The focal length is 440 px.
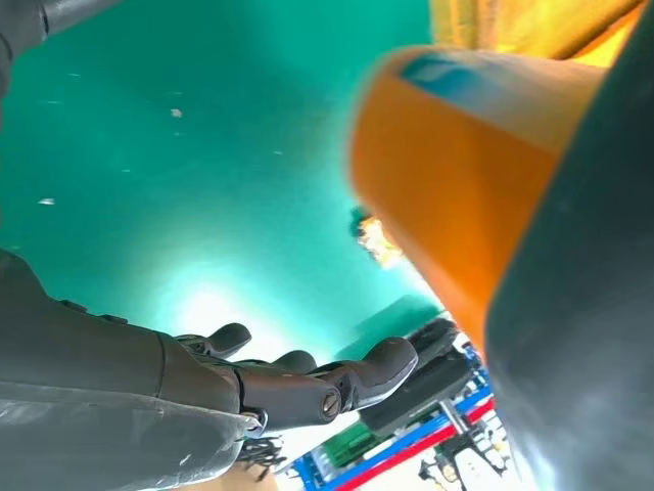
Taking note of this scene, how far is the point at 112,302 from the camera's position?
1.067 feet

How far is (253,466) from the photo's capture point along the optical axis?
868 millimetres

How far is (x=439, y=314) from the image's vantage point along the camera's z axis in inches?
31.88

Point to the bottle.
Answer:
[462, 183]

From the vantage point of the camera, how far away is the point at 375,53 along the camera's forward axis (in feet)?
0.905

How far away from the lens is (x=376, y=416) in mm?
904
